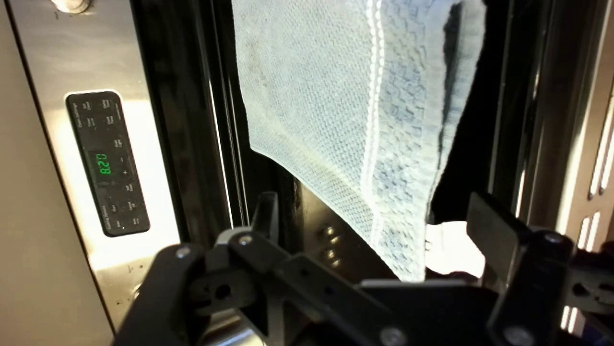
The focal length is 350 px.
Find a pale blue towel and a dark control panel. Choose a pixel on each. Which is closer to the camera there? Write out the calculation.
Pale blue towel: at (326, 100), depth ~ 29.6 cm
Dark control panel: at (112, 144), depth ~ 56.9 cm
Depths: 29.6 < 56.9
Closer to the camera: pale blue towel
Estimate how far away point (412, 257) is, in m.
0.238
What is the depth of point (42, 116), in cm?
53.2
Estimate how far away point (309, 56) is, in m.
0.307
